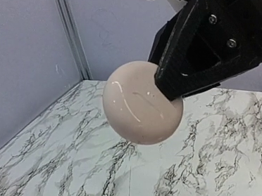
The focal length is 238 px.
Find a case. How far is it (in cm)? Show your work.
Position in the image: (139, 112)
Endpoints: (114, 71), (167, 139)
Apparent size = sqrt((167 - 114)^2 + (139 - 71)^2) = 86 px
Physical size: about 4.8 cm
Distance = focal length * physical size / apparent size = 238 * 4.8 / 86 = 13.3 cm
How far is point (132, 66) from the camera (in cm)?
13.1
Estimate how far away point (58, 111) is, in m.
0.720
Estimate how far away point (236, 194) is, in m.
0.352
